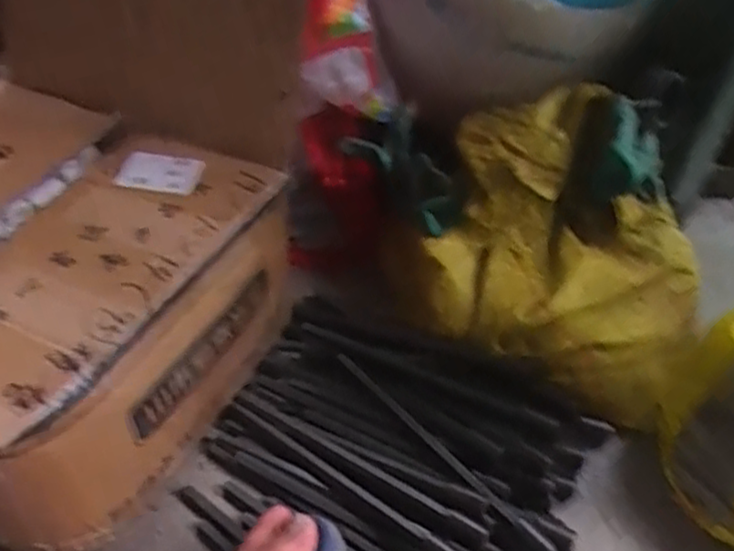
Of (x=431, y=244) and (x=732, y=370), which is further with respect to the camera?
(x=431, y=244)

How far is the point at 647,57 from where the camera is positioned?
61.7 cm

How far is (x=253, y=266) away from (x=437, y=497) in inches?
8.68

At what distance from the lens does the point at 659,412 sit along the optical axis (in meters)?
0.59

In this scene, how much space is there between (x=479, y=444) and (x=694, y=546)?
181 mm

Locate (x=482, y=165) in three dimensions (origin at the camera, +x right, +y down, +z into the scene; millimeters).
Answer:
(102, -97, 631)

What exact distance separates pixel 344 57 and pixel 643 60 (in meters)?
0.26

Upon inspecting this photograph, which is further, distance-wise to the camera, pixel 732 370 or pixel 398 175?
pixel 398 175

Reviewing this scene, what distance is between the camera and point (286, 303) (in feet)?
2.19

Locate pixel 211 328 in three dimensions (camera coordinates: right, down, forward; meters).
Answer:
(-0.111, 0.038, 0.510)

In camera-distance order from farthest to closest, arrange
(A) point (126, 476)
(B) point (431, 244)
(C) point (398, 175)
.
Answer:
(C) point (398, 175)
(B) point (431, 244)
(A) point (126, 476)

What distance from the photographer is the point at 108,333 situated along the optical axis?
1.469 ft

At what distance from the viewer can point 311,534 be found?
0.45 metres

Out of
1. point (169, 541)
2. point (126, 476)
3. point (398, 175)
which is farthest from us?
point (398, 175)

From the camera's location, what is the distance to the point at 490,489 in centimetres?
53.5

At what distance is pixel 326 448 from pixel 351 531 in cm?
7.6

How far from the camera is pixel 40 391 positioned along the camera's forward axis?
41.6 cm

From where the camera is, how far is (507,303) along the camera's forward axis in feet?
2.05

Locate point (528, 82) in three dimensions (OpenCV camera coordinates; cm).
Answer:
(15.1, -18.0, 66.7)

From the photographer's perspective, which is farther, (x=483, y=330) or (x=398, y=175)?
(x=398, y=175)

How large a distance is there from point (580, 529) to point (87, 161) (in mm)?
499

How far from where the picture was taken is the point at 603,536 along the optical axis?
1.800 ft

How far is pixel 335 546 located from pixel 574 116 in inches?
16.26
